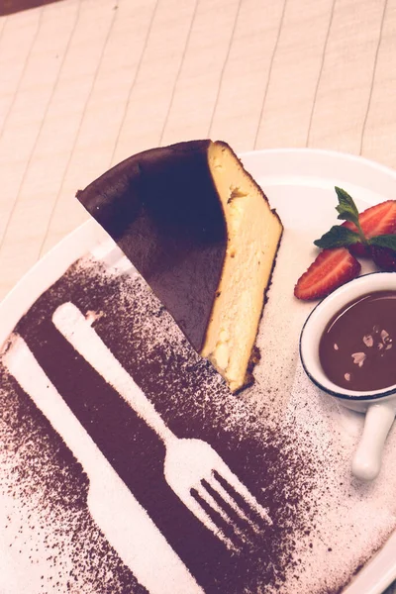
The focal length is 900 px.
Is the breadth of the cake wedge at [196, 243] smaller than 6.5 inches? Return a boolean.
true
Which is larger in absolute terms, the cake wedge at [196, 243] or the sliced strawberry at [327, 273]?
the cake wedge
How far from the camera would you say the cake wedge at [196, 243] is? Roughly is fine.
17 inches
